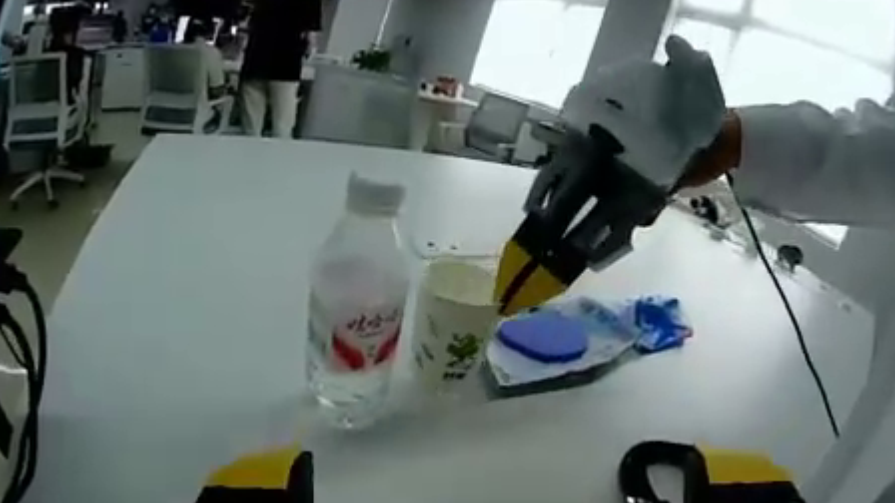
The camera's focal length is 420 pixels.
From the image, the width of the paper cup is estimated at 0.06 m.
The longest side of the paper cup is approximately 0.09 m.
